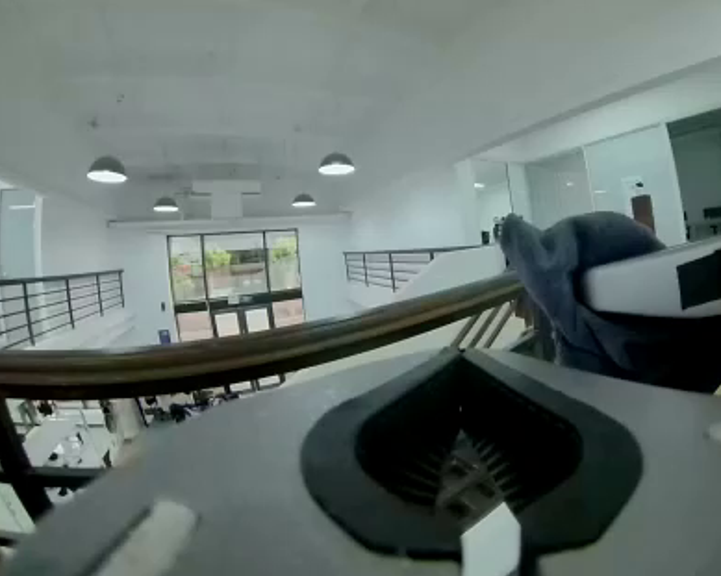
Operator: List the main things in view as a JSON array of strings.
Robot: ["hanging dome lamps", "railings", "tall window", "glass partitions", "dark cloth", "grey surface", "black-rimmed opening", "plants outside"]
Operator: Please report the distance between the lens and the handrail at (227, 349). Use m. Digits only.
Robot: 0.48
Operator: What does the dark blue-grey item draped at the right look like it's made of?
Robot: Soft fabric
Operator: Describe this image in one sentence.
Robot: A wide-angle view from an upper level looks over a railing into a bright white hall with hanging dome lamps, a tall window and doors at the far end, and a dark cloth draped at the right.
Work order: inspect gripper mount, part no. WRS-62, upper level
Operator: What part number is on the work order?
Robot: WRS-62
